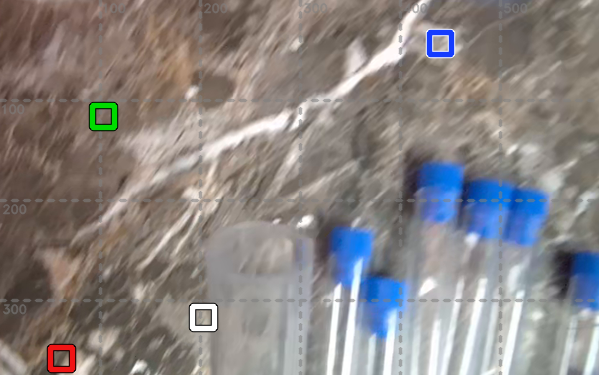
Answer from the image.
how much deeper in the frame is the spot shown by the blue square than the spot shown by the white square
3.5cm
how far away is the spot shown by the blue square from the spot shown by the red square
19.1cm
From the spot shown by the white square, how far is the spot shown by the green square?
8.1cm
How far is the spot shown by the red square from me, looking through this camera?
16.6cm
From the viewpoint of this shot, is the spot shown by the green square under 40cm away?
Yes
